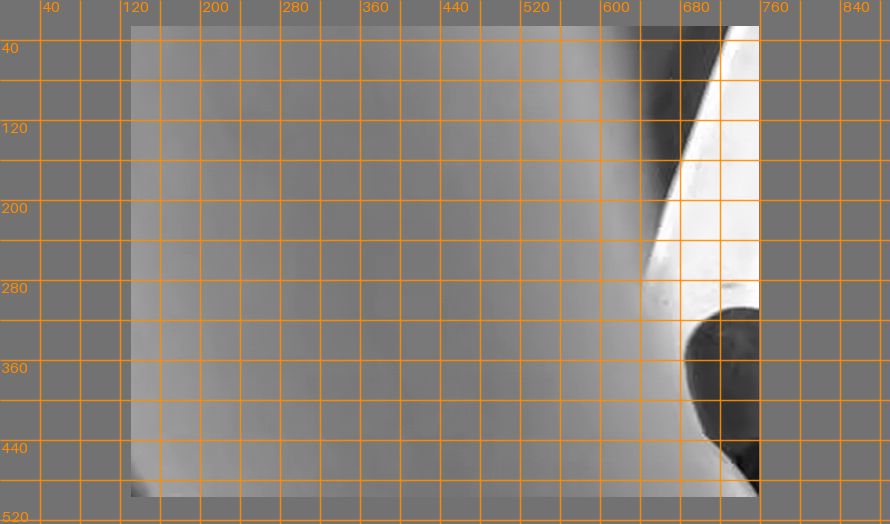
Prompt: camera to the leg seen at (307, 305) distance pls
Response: around 2.8in

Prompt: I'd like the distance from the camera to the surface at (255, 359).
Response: around 2.7in

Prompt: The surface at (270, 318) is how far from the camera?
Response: around 2.7in

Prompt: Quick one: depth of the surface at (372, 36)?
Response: around 2.7in

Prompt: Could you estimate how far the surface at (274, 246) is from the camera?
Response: around 2.6in

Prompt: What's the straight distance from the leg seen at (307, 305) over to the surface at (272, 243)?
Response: around 0.3in

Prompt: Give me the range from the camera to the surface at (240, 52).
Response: around 2.6in

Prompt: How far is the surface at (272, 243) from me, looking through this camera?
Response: around 2.6in

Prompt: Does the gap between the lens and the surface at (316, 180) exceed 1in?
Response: yes

